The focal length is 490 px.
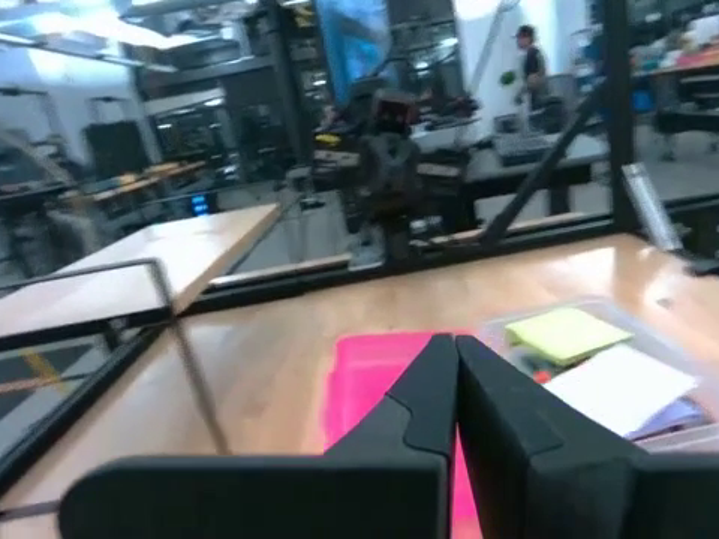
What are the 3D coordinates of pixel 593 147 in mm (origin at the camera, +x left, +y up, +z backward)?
(-525, 274, -1036)

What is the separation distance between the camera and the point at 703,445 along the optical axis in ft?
0.928

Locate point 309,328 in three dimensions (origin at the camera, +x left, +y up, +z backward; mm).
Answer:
(63, -77, -638)

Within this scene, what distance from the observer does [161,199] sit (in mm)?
4095

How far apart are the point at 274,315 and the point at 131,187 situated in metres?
3.809

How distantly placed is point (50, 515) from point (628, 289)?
59.2cm

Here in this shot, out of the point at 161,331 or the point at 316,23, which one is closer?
the point at 161,331

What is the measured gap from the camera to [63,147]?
389.8 centimetres

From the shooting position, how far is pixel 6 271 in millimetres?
3811

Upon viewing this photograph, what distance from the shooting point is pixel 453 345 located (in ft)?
0.321

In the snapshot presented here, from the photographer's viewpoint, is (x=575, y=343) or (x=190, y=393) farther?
(x=190, y=393)

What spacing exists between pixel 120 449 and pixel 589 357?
16.62 inches

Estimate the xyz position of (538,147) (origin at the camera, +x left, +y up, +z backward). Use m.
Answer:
(-0.448, 0.306, -1.173)

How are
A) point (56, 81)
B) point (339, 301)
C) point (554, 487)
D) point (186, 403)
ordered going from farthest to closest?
1. point (56, 81)
2. point (339, 301)
3. point (186, 403)
4. point (554, 487)

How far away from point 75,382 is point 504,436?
2.034 feet

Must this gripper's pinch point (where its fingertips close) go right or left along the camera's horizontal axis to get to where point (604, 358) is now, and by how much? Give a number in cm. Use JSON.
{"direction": "right", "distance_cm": 15.7}

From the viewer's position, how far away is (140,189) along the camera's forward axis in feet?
13.321

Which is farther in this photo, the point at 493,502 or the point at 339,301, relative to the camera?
the point at 339,301

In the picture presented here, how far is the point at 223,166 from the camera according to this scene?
4113mm

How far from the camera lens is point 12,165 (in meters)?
3.776

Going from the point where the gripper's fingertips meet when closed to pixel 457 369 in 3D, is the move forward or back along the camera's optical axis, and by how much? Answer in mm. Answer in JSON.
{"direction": "back", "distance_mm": 22}

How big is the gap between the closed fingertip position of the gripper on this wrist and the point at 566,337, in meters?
0.332

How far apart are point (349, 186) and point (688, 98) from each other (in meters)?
0.659

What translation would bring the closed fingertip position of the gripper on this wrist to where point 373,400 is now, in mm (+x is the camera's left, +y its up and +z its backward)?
(8, -97, -324)

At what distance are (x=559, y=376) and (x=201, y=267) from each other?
1.004ft

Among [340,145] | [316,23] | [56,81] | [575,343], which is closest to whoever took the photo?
[575,343]

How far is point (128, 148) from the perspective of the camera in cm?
403.5
